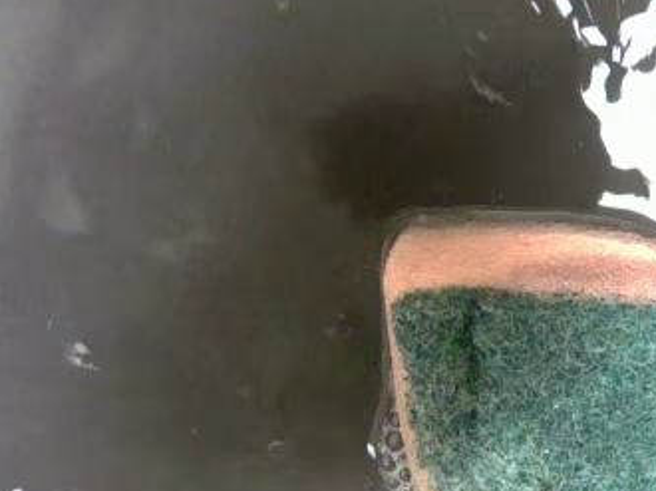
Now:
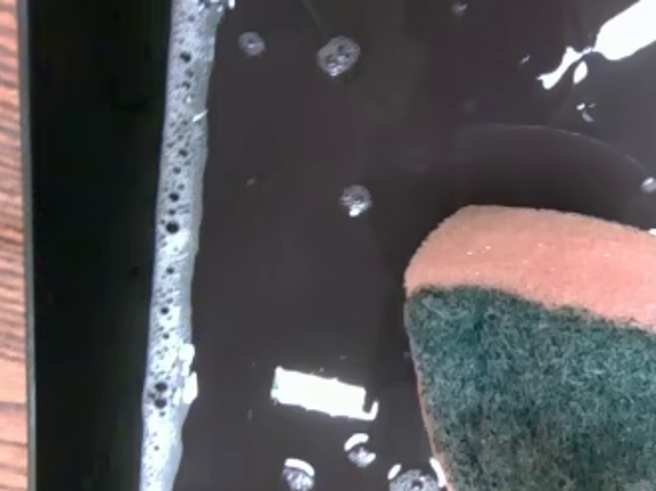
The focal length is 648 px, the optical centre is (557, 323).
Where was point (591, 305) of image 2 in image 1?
moved
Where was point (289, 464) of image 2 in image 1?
out of view
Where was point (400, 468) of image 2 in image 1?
out of view
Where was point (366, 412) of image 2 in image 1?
out of view
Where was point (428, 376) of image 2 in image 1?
moved
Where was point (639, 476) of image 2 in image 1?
moved
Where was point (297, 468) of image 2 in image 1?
out of view
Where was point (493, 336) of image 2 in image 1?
moved
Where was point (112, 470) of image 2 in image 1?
out of view
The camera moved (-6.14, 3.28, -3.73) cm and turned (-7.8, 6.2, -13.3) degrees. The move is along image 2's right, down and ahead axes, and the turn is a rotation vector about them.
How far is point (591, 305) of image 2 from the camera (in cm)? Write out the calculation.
Match in image 1: it moved, so can't triangulate
Estimated depth: about 9.9 cm
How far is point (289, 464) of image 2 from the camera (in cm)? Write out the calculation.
Match in image 1: out of view, so can't triangulate
Estimated depth: about 16.0 cm
